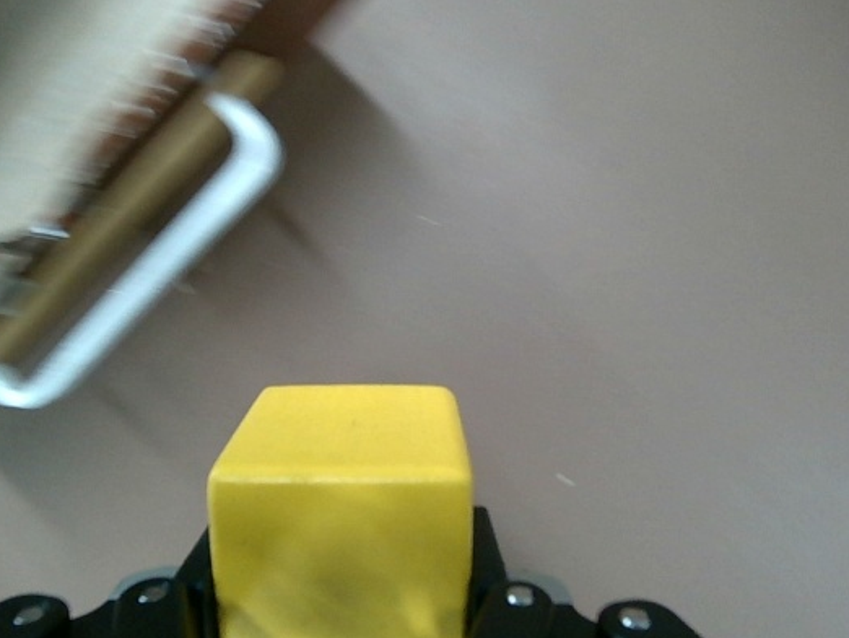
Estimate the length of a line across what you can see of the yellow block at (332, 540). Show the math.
Actual size: about 5.0 cm
Edge pixels: (212, 540), (470, 540)
Size in the image = 470 - 212 = 258 px
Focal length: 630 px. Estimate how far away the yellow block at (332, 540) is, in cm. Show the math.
Depth = focal length * actual size / size in the image = 630 * 5.0 / 258 = 12.2 cm
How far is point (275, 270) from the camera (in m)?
0.412
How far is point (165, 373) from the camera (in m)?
0.420
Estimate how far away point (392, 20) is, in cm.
40.1
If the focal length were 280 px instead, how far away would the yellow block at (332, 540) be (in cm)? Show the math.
Depth = focal length * actual size / size in the image = 280 * 5.0 / 258 = 5.4 cm
